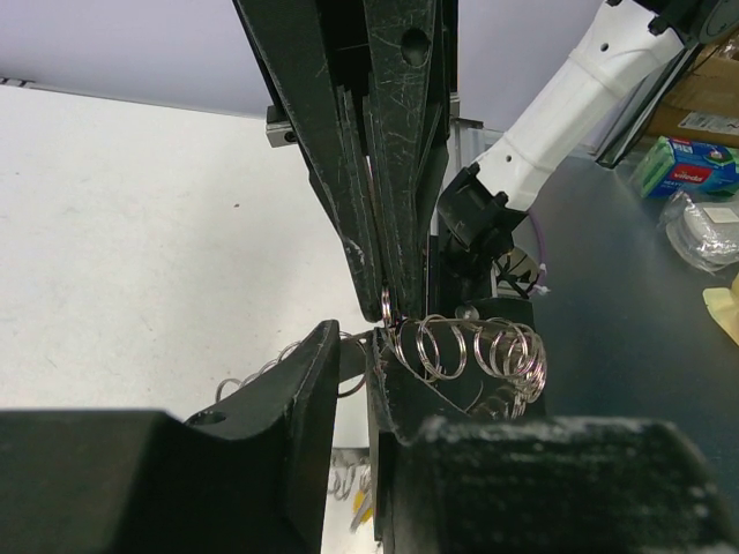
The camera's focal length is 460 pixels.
Between point x=147, y=533 and point x=358, y=217, how far is it?
A. 8 inches
B. 4 inches
Answer:
B. 4 inches
Depth estimate for point x=46, y=390, please.
A. 18 inches
B. 97 inches
C. 32 inches
D. 56 inches
Answer:
A. 18 inches
Which is more close to camera, point x=358, y=217 or point x=681, y=225?
A. point x=681, y=225
B. point x=358, y=217
Answer:
B. point x=358, y=217
what depth is point x=641, y=328 at
A. 53 inches
B. 23 inches
C. 15 inches
D. 35 inches
Answer:
B. 23 inches
Which has the larger distance to the camera, point x=213, y=488 or point x=649, y=256?
A. point x=213, y=488
B. point x=649, y=256
Answer:
B. point x=649, y=256
